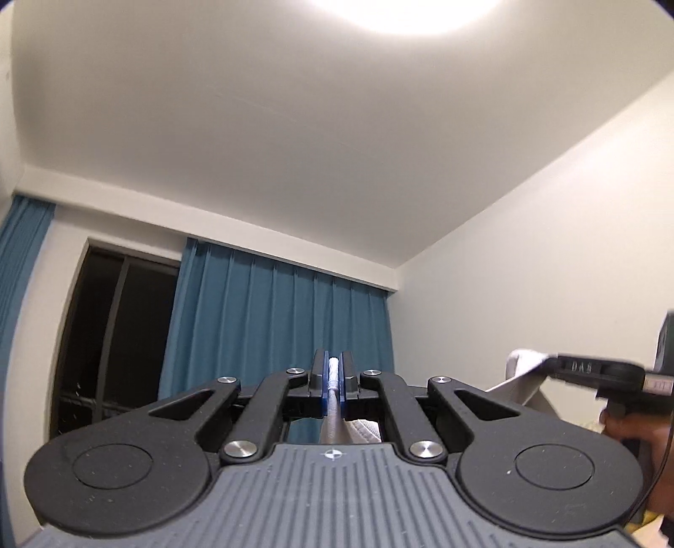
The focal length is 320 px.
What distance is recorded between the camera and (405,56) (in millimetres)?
992

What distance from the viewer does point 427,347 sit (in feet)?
6.847

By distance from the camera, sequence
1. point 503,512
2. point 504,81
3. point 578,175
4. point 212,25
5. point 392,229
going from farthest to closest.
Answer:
point 392,229 → point 578,175 → point 504,81 → point 212,25 → point 503,512

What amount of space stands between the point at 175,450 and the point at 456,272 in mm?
2117

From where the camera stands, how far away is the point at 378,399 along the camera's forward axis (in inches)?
3.78

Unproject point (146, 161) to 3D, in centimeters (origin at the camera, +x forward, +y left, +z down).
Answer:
(146.7, 105.2, -68.2)

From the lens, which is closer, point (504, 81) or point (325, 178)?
point (504, 81)

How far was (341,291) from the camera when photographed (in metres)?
2.432

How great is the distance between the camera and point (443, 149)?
144.4cm

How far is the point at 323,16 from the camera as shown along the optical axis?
85.0cm

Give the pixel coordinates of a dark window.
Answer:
(113,337)

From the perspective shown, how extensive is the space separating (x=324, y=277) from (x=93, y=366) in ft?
5.767

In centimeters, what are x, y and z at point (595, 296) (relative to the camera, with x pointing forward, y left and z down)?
(108.3, -120.9, 6.3)

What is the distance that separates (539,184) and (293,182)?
4.665ft

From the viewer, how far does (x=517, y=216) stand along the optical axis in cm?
158.7

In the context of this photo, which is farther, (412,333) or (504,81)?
(412,333)

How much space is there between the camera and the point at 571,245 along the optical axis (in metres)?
1.239

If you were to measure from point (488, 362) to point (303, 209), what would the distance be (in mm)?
1445

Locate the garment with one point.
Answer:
[363,430]
